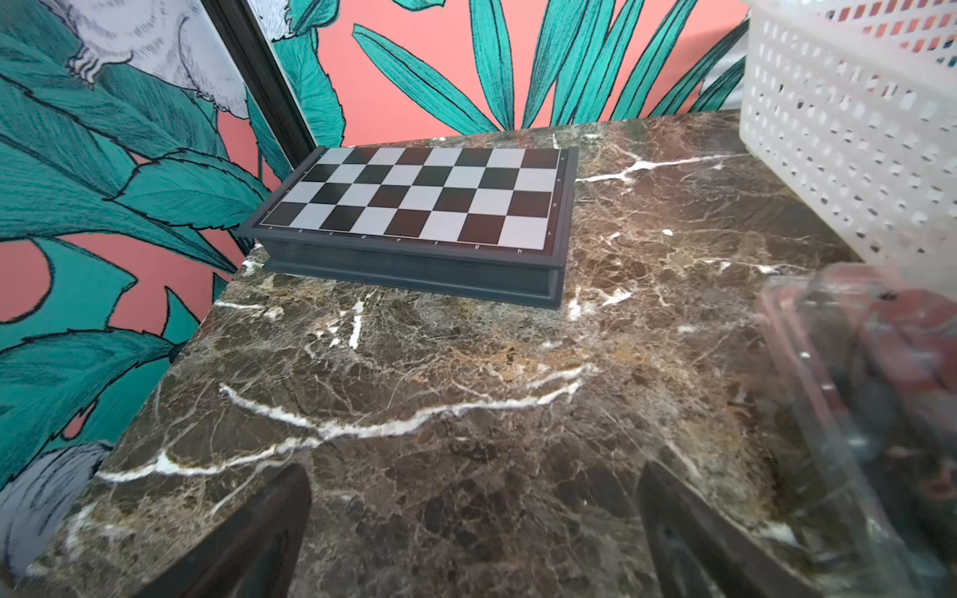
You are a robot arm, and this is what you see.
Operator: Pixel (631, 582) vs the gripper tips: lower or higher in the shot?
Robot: lower
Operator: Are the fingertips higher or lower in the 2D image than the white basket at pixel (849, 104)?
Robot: lower
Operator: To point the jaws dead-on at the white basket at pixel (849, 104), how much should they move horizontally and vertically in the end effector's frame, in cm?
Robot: 21.3 right / 9.0 up
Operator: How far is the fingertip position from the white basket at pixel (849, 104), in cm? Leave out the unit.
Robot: 27.5
